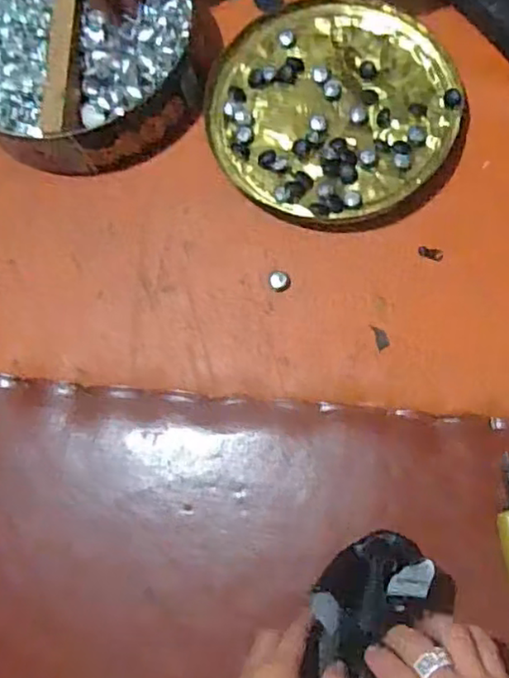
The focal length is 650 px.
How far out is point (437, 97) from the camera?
0.672 meters

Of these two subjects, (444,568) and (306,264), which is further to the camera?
(306,264)

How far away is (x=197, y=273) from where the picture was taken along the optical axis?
0.671 m

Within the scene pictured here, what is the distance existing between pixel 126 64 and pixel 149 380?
1.063 feet

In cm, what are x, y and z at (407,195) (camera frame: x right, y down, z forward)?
(15.8, -14.5, 65.1)

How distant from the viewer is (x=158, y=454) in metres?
0.630

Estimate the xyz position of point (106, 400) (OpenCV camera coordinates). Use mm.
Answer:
(-139, 62, 658)

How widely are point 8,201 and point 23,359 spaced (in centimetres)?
17.0

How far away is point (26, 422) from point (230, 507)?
221 mm

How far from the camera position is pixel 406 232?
640 mm

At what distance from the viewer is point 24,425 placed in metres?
0.668

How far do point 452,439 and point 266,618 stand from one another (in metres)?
0.233

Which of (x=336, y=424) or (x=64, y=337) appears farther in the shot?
(x=64, y=337)

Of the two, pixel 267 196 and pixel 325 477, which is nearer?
pixel 325 477

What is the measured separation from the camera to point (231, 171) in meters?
0.687

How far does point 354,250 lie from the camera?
0.640 meters

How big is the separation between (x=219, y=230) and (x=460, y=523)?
373 mm

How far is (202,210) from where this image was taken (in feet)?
2.249

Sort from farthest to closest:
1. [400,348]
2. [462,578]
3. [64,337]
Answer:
[64,337]
[400,348]
[462,578]

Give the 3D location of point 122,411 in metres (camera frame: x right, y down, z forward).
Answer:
(-0.123, 0.072, 0.652)

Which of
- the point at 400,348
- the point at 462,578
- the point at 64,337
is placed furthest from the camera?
the point at 64,337

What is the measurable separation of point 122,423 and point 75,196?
0.239 meters

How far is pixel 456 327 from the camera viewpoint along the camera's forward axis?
2.038 ft
